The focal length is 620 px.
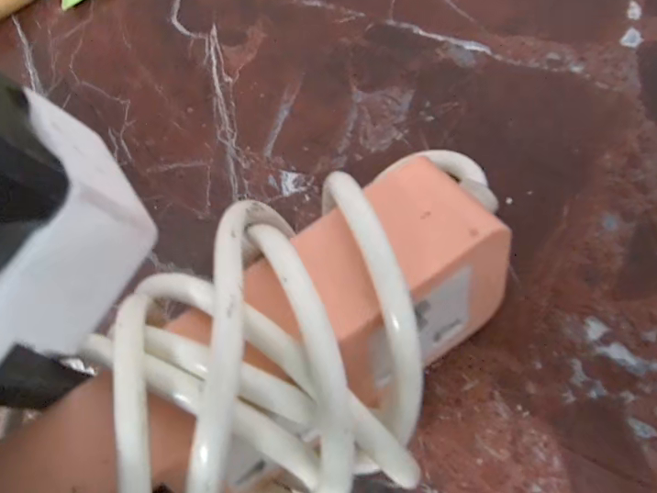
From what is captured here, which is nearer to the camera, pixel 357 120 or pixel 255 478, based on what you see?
pixel 255 478

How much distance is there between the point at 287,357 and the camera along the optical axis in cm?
16.0

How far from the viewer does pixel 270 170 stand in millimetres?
258

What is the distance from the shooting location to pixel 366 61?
0.26 m

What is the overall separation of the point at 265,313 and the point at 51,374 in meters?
0.06

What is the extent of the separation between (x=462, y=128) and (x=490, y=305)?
6.2cm

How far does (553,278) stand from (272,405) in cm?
10.4

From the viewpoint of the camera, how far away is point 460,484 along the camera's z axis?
211 mm

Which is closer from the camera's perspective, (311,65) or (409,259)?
(409,259)

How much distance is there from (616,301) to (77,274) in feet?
0.56

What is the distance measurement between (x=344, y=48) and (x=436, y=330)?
121 mm

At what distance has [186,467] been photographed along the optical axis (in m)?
0.15

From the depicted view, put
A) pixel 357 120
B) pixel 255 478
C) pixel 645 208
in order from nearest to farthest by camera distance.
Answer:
pixel 255 478 → pixel 645 208 → pixel 357 120

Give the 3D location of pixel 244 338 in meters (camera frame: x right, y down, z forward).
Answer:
(-0.022, 0.021, 0.157)

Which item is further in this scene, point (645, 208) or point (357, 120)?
point (357, 120)

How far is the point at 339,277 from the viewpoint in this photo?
0.572 feet

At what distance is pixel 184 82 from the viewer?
286 millimetres

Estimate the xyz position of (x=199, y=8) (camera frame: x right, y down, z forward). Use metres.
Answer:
(-0.064, -0.111, 0.295)

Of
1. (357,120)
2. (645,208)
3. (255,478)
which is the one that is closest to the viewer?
(255,478)

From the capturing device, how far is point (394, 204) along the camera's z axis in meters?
0.18

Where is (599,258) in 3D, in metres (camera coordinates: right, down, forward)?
(0.076, 0.001, 0.215)

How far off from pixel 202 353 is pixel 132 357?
0.02 metres

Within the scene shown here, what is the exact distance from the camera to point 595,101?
0.740 feet
